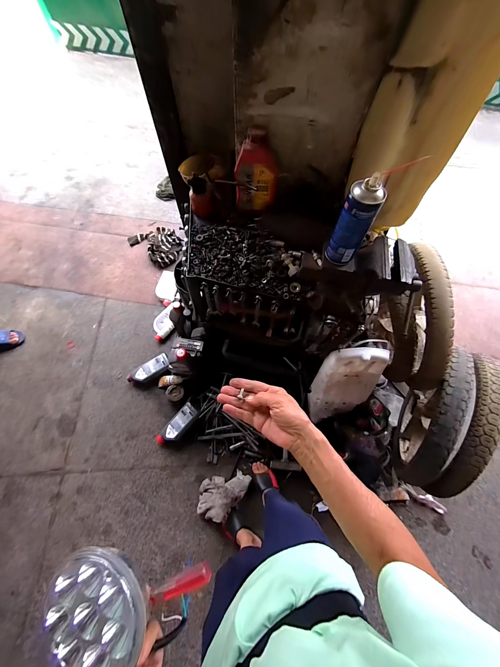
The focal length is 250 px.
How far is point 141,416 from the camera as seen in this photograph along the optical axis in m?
1.29

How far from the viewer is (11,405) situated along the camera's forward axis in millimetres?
1237

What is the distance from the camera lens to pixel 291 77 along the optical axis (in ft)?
1.81

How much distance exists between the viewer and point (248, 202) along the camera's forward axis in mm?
745

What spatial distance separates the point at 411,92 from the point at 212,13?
22.24 inches

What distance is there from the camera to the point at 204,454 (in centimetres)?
121.4

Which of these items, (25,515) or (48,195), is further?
(48,195)

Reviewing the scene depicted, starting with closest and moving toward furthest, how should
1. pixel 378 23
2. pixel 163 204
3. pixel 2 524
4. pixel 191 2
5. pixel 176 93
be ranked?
pixel 378 23, pixel 191 2, pixel 176 93, pixel 2 524, pixel 163 204

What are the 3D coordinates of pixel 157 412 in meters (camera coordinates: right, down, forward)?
(-0.474, 0.406, 1.285)

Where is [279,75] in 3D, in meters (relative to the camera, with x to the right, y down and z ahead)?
(0.064, -0.565, 0.551)

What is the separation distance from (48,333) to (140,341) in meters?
0.53

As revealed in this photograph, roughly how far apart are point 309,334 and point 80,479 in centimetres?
122.0

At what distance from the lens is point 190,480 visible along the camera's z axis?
1.18 m

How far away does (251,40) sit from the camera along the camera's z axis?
0.50 m

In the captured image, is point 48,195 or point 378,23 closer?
point 378,23

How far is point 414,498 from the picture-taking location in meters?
1.17

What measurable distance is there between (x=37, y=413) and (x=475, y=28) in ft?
6.10

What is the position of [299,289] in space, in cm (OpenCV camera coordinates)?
(13.5, -12.2, 68.7)

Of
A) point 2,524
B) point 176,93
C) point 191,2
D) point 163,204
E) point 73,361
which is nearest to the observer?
point 191,2

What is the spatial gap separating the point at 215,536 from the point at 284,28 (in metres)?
1.60

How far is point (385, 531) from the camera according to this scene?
309mm

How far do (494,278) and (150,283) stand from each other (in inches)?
91.12

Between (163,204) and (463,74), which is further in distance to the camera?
(163,204)
